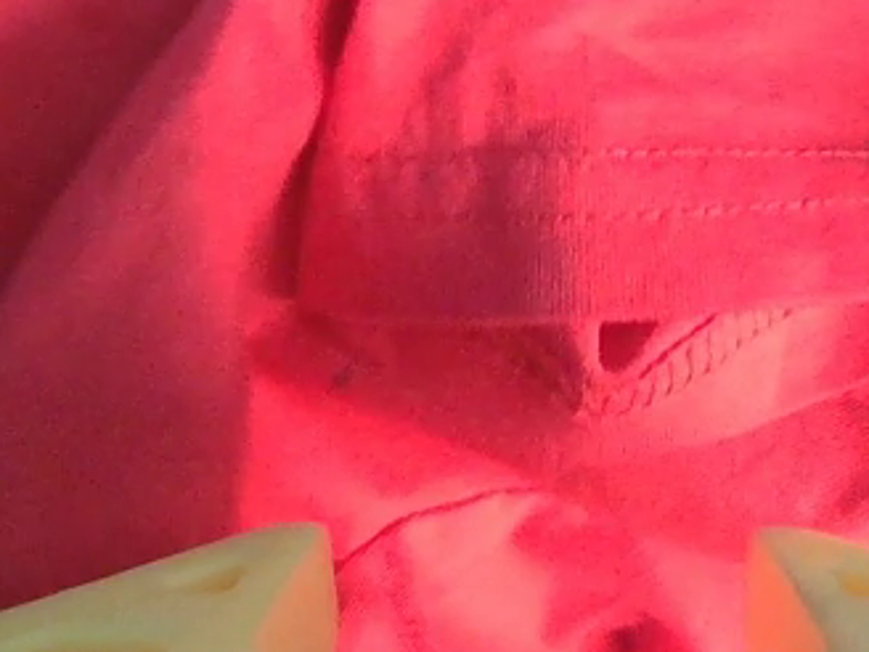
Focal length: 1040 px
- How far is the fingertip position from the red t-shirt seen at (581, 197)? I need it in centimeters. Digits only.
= 3.9
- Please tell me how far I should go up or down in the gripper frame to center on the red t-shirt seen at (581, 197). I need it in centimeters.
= up 2.4
